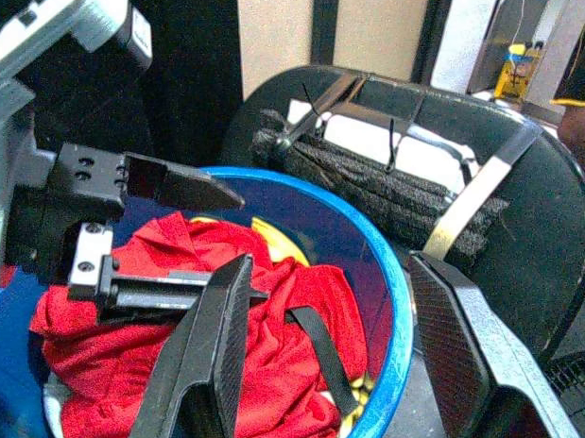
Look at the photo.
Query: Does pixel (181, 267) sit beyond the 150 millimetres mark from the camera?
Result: Yes.
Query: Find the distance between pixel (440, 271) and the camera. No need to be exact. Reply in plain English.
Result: Approximately 94 millimetres.
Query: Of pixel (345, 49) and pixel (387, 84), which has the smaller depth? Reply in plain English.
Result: That would be pixel (387, 84).
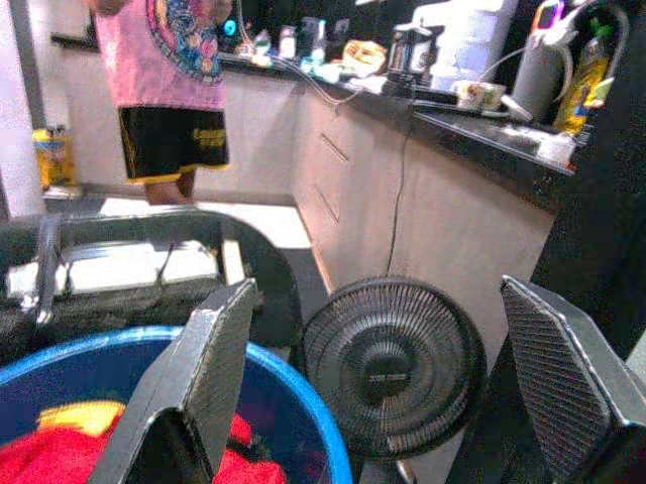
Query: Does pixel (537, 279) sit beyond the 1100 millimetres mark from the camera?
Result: No.
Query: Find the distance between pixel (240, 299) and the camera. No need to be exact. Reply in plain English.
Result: Approximately 98 millimetres.
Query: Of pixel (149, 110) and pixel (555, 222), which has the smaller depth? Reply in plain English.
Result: That would be pixel (555, 222).
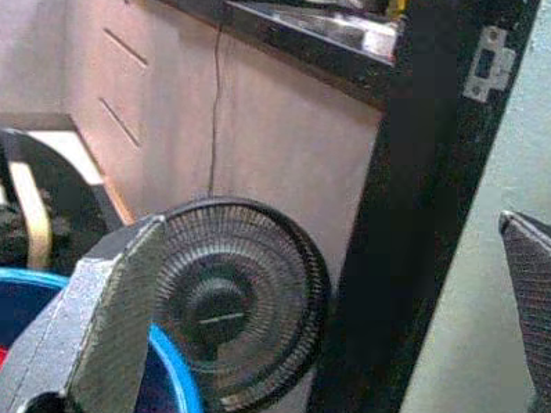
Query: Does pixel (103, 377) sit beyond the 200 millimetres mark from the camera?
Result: No.
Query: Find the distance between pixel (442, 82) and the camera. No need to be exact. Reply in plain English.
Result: Approximately 521 millimetres.
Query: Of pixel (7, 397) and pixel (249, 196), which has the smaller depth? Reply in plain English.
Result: That would be pixel (7, 397).
